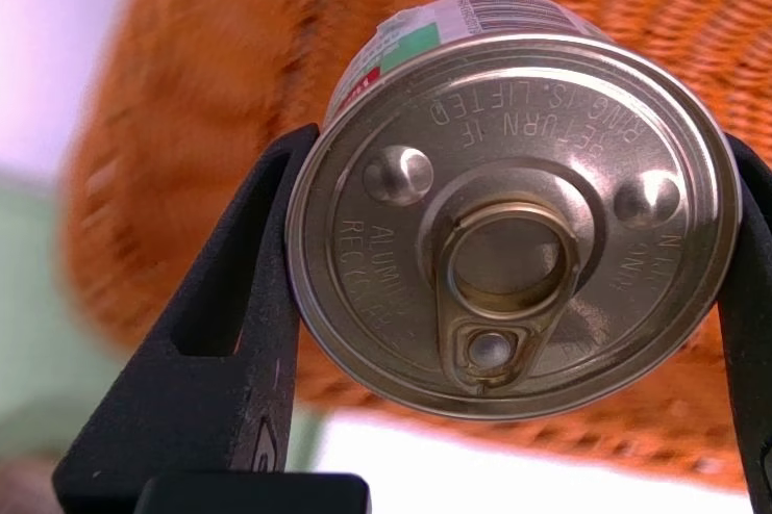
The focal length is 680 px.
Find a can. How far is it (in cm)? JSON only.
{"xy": [515, 209], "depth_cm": 9.4}
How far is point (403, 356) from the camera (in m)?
0.108
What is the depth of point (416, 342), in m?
0.107
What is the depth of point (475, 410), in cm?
11.3
